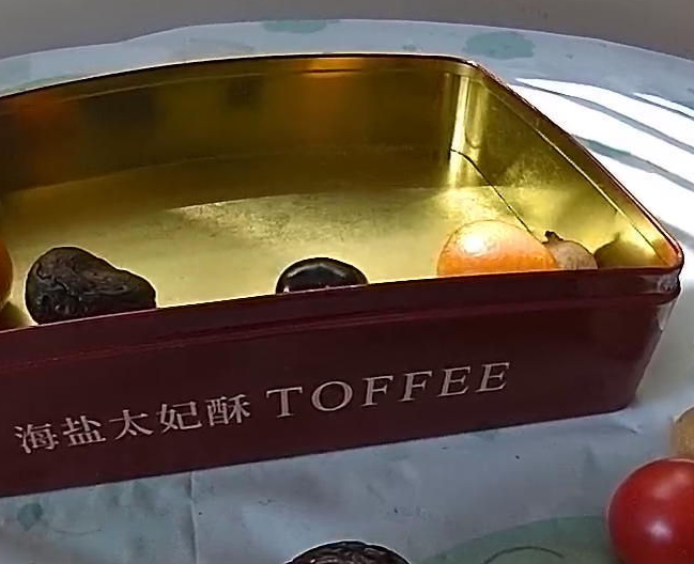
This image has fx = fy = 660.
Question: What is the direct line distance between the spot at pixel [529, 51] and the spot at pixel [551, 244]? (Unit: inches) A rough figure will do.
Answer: 14 inches.

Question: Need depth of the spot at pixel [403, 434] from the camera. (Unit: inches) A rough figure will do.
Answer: 7 inches.

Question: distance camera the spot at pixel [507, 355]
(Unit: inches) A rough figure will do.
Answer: 6 inches.

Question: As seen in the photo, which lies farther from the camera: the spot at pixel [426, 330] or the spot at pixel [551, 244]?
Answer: The spot at pixel [551, 244].

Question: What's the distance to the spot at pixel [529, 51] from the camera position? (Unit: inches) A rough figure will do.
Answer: 20 inches.

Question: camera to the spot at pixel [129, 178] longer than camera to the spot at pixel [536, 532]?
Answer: Yep.

